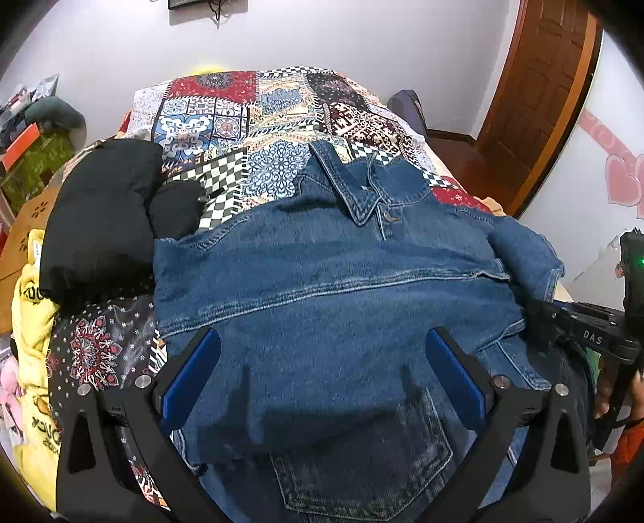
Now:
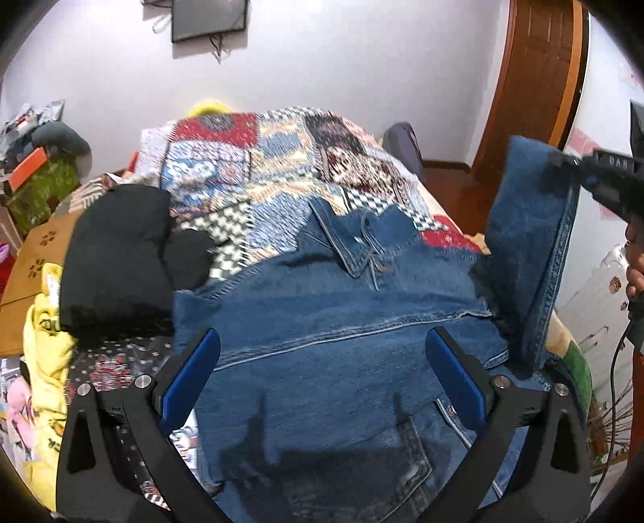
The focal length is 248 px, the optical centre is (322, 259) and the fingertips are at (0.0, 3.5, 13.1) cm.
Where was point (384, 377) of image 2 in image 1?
[397, 337]
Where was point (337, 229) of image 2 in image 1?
[341, 173]
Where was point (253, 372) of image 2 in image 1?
[242, 328]
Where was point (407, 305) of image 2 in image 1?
[419, 258]
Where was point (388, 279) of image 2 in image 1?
[396, 230]
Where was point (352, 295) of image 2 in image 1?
[358, 243]
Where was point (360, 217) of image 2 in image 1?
[366, 164]
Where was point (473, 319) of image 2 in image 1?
[488, 281]
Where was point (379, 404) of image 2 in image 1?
[393, 370]
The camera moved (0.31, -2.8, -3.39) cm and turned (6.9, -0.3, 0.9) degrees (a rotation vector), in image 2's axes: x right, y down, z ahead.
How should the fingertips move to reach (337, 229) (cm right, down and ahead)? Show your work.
Match in image 1: (341, 173)
Lens distortion: too large to triangulate
Depth ≈ 31.2 cm
Right of the camera = (x - centre x) * depth / focal length = (337 - 322) * 31.2 / 248 = 1.9 cm
Down from the camera = (y - centre y) * depth / focal length = (229 - 259) * 31.2 / 248 = -3.8 cm
From the fingertips = (right, down, depth) - fingertips = (1.9, -3.8, 31.2) - (0.0, 3.5, 13.1) = (1.9, -7.3, 18.1) cm
Between the fingers? no
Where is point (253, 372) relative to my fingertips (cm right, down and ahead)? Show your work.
Match in image 1: (242, 328)
Lens distortion: too large to triangulate
Depth ≈ 20.6 cm
Right of the camera ≈ -6.3 cm
Down from the camera ≈ 10.5 cm
From the fingertips = (right, down, depth) - fingertips = (-6.3, 10.5, 20.6) - (0.0, 3.5, 13.1) = (-6.3, 7.0, 7.5) cm
Between the fingers? no
